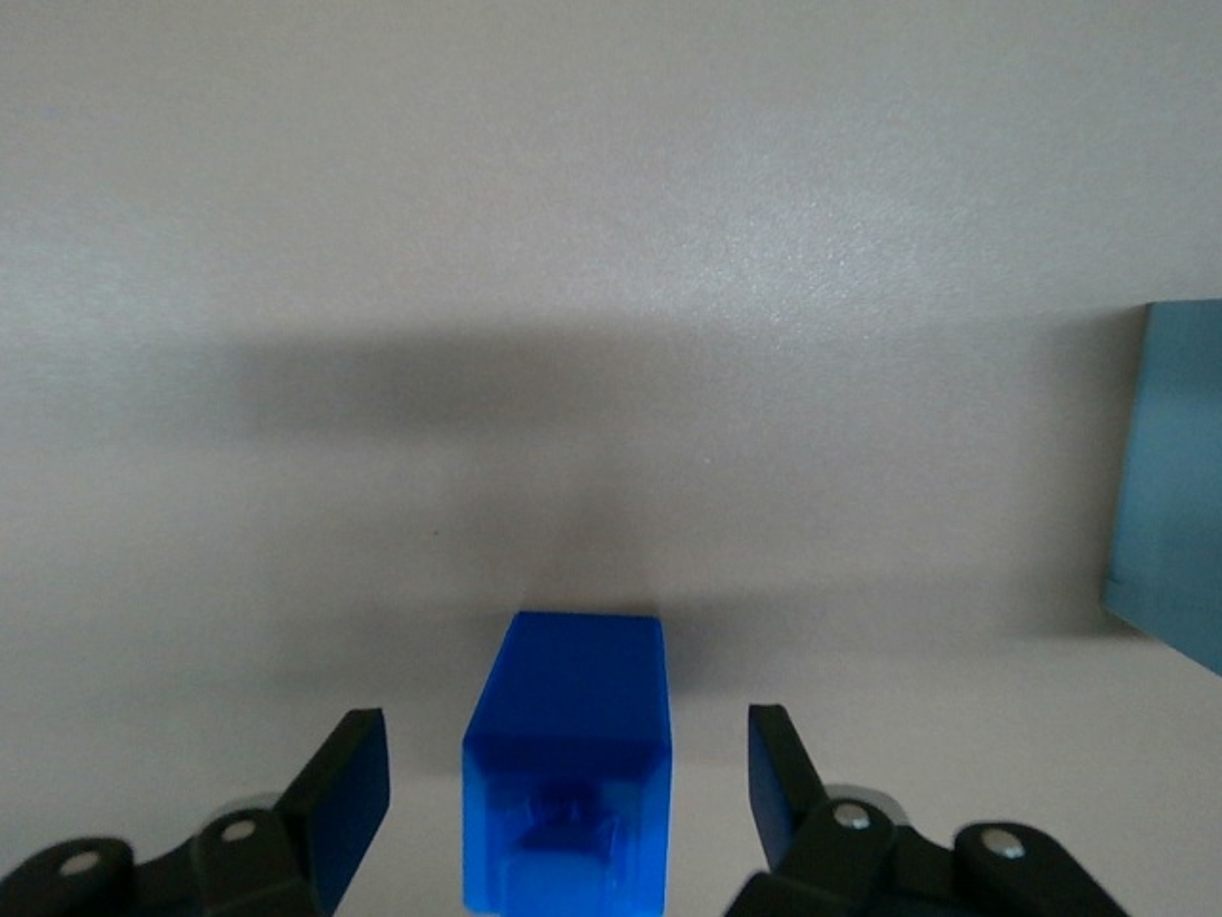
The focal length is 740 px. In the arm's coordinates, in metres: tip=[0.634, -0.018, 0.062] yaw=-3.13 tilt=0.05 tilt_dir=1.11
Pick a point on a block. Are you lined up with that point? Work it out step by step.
Block: at (571, 772)
Where the gripper would land: (594, 594)
Gap right in the image ≈ 0.000 m
Gap up in the image ≈ -0.012 m
Image right, in the arm's axes = (cos(yaw), sin(yaw)) = (cos(-3.13), sin(-3.13)) = (-1.000, -0.012)
Image up, in the arm's axes = (-sin(yaw), cos(yaw)) = (0.012, -1.000)
Move = gap right × image right + gap up × image up = 0.000 × (-1.000, -0.012) + (-0.012) × (0.012, -1.000) = (0.000, 0.012) m
New position = tip + move = (0.634, -0.018) + (0.000, 0.012) = (0.634, -0.006) m
Length of the move = √(0.000² + 0.012²) = 0.012 m
Lined up (within 0.02 m)? 0.012 < 0.02, so yes
